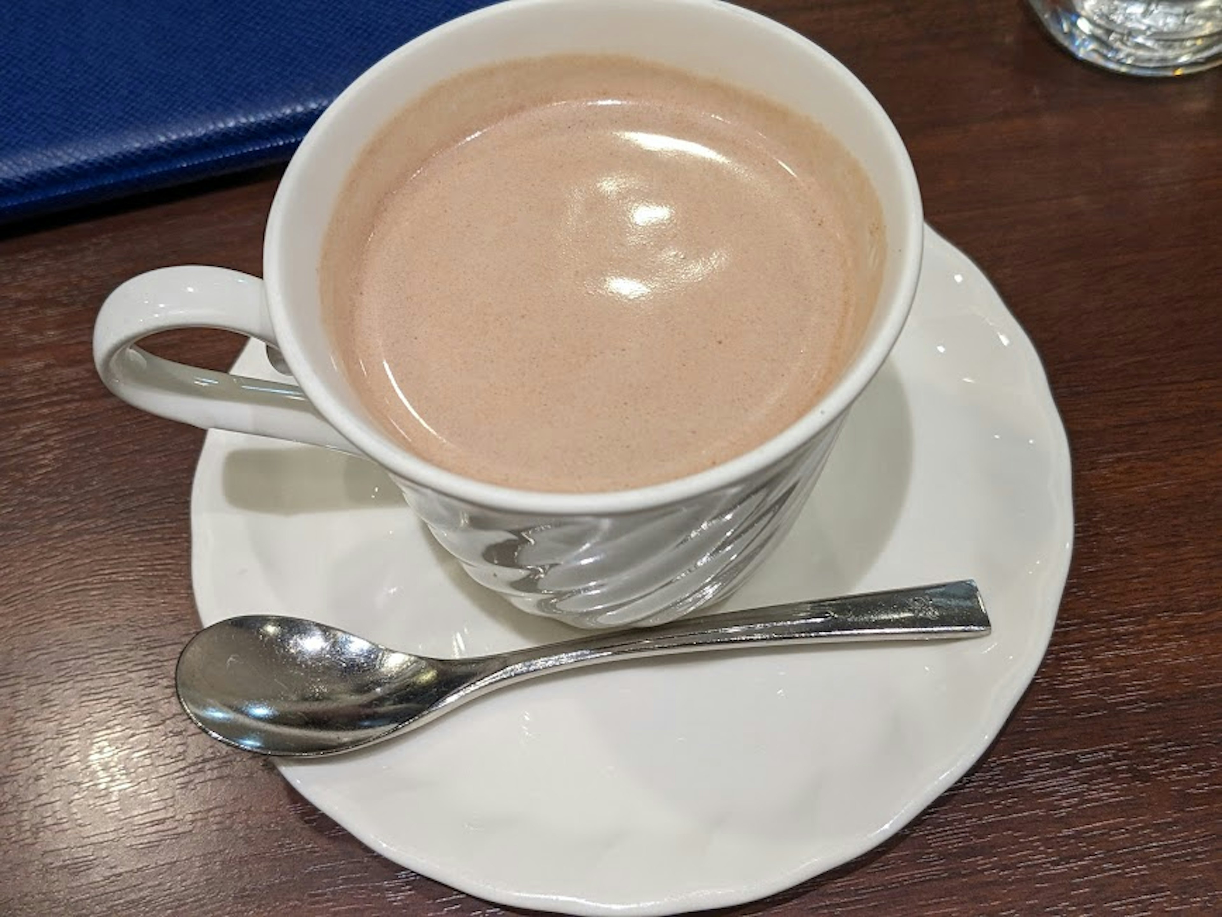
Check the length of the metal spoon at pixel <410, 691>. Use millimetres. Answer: ~123 millimetres
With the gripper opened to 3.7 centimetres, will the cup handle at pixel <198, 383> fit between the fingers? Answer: Yes
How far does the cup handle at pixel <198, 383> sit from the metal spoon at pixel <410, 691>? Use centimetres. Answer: ~5.6 centimetres
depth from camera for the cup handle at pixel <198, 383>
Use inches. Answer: ~9.5 inches
